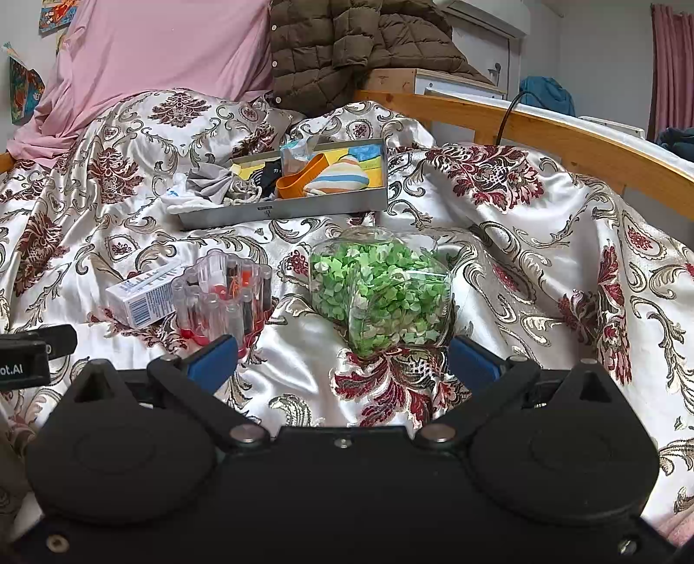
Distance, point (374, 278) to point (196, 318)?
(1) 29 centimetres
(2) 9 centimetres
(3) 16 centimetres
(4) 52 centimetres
3
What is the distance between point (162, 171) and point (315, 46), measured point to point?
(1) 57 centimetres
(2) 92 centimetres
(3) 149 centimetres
1
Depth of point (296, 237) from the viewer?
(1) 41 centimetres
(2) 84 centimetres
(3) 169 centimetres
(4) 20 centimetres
1
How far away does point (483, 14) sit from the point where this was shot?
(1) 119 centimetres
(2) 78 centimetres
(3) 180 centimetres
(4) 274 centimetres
1
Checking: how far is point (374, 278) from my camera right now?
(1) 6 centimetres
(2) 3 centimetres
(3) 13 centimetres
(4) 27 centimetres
4
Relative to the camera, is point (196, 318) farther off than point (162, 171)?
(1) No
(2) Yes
1
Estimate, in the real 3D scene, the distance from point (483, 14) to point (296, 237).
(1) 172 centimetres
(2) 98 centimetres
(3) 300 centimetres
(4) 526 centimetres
1
